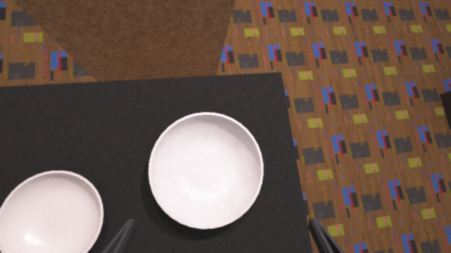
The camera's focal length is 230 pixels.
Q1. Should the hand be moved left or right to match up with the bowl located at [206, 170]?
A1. left

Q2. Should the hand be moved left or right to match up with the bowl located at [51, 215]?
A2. left

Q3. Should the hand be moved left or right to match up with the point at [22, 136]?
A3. left

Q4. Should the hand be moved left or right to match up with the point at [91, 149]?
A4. left

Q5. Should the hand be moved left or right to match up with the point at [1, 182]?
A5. left

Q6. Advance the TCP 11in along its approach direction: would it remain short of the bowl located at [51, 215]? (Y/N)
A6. N

